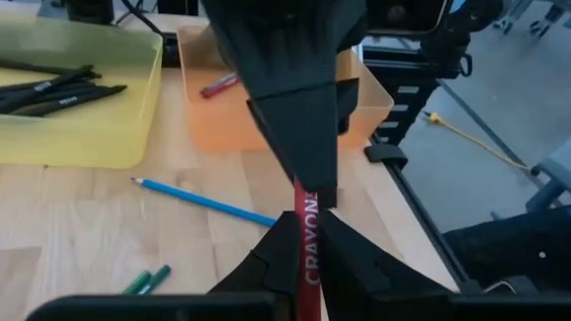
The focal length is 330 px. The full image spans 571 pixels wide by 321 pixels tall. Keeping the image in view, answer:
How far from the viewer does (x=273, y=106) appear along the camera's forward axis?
111 mm

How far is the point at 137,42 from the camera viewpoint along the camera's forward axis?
426mm

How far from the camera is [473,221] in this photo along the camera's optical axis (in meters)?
1.577

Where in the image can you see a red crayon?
(305, 251)

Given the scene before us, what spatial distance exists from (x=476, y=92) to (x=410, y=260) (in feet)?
8.760

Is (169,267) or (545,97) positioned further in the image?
(545,97)

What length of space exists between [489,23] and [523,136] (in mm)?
2110

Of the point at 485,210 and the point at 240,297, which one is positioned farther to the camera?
the point at 485,210

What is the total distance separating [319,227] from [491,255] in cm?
74.5

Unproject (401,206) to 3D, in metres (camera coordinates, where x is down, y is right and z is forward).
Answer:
(0.054, 0.136, 0.387)

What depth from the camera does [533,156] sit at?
208.7 centimetres

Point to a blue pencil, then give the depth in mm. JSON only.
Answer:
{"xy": [202, 201], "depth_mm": 326}

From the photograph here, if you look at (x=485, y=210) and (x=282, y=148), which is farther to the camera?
(x=485, y=210)

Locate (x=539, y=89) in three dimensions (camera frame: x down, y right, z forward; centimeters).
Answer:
(-60.2, 216.1, 284.2)

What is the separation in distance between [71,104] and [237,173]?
0.711 feet

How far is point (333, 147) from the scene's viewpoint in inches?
4.28

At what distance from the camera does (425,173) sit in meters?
1.758

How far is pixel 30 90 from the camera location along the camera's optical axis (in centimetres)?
36.9

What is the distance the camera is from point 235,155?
38.9 centimetres
